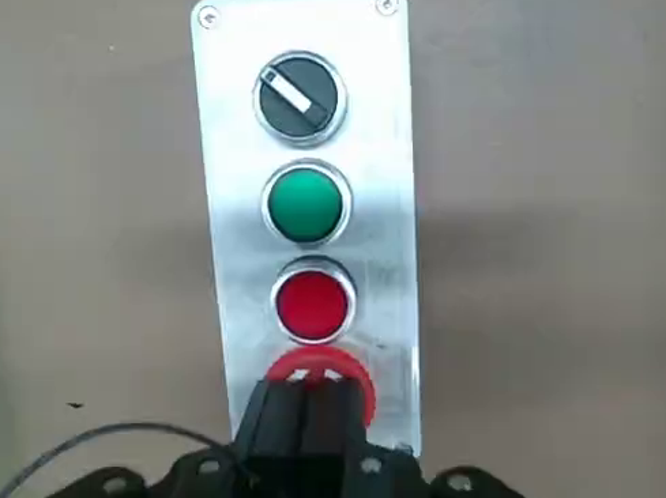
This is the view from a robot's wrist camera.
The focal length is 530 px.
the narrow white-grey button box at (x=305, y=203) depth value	171 millimeters
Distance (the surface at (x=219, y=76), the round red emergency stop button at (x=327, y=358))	99 millimeters
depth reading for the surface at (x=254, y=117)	174 millimeters
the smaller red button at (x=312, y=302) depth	175 millimeters
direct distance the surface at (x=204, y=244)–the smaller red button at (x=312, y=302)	98 millimeters
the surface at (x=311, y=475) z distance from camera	117 millimeters
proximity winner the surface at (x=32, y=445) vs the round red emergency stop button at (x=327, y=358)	the round red emergency stop button at (x=327, y=358)
